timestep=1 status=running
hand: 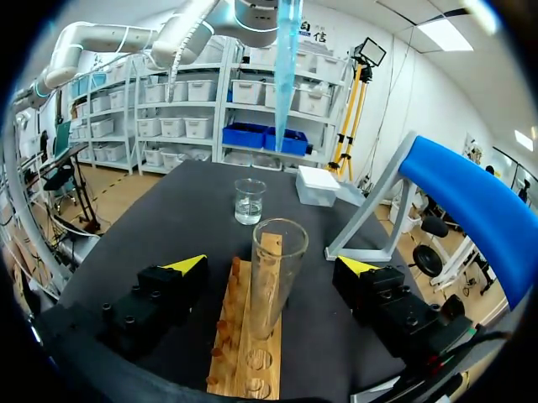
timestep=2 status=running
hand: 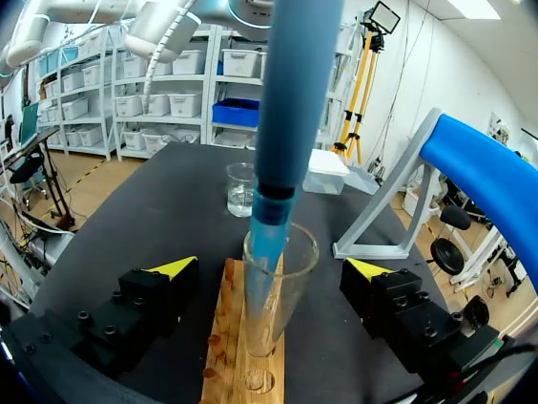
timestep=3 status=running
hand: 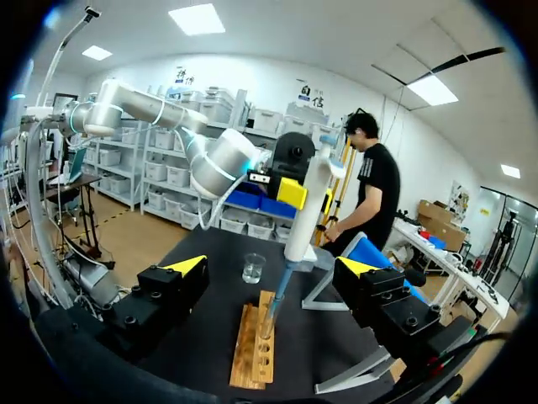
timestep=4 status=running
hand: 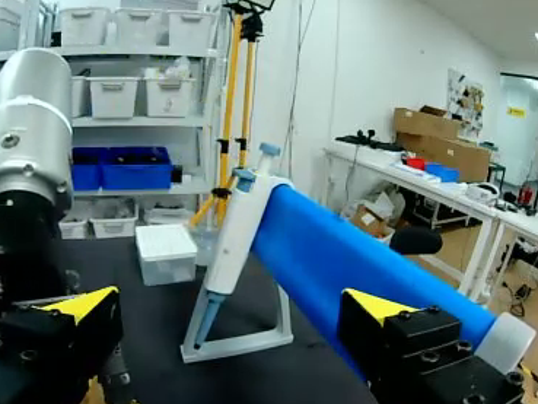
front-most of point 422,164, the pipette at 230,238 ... pipette at 230,238
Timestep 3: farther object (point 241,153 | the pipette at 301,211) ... point 241,153
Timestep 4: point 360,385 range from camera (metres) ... 0.36
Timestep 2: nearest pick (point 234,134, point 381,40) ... point 381,40
